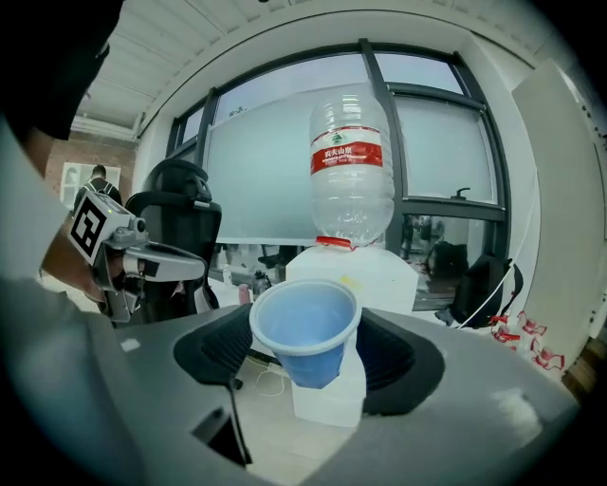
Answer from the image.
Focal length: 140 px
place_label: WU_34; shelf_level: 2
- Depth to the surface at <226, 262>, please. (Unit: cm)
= 129.4
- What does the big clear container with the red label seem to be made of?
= Clear plastic
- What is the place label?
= The place label is WU_34.
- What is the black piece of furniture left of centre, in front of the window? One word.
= Chair
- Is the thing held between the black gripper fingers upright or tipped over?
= It is roughly upright, with its open rim facing up.
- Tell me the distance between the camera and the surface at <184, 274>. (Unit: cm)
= 14.6
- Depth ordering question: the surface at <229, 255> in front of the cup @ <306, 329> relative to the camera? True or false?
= false
